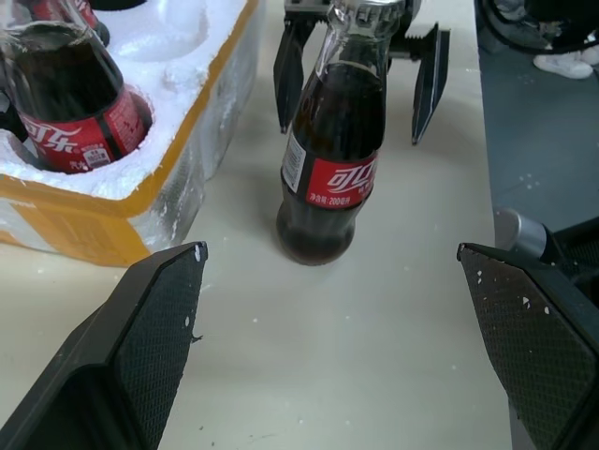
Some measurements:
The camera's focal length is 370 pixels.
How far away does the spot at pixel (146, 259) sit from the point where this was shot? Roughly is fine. About 8 cm.
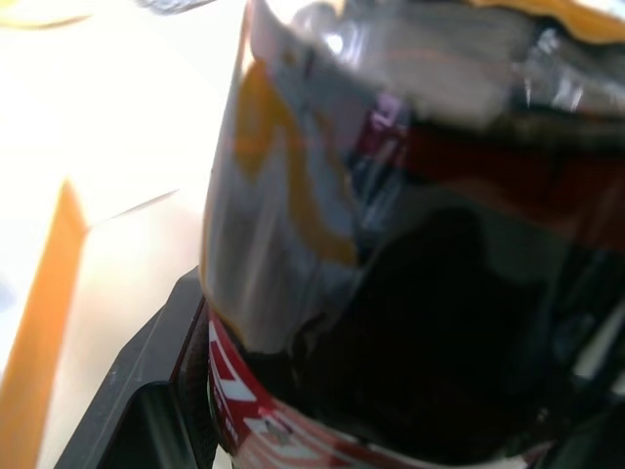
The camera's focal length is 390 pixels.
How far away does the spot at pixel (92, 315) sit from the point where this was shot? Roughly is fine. About 17 cm.
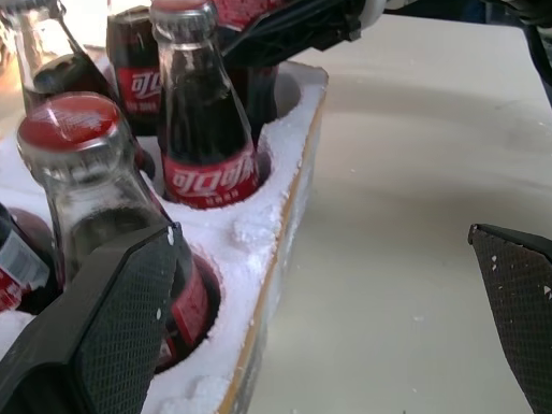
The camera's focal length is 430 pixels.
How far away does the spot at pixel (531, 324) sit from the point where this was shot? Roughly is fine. About 8 cm.
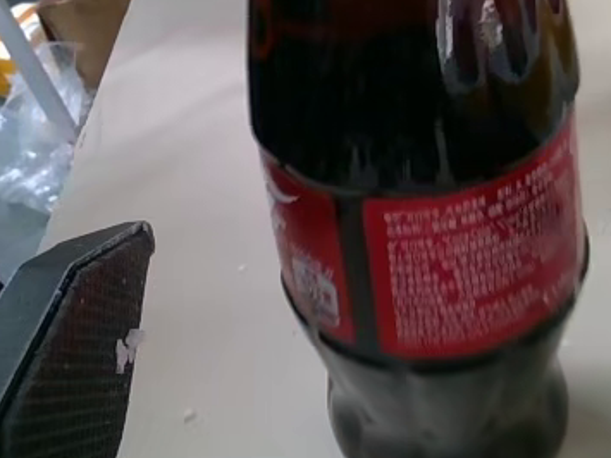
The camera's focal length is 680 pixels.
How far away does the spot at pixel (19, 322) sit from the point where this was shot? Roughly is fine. About 7 cm.
